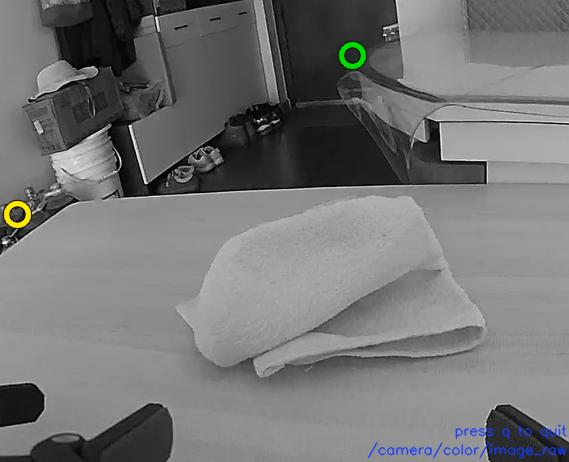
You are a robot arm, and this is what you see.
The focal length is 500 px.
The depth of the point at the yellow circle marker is 1.87m.
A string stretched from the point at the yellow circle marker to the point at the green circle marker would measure 2.55m.
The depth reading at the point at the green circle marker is 3.49m.
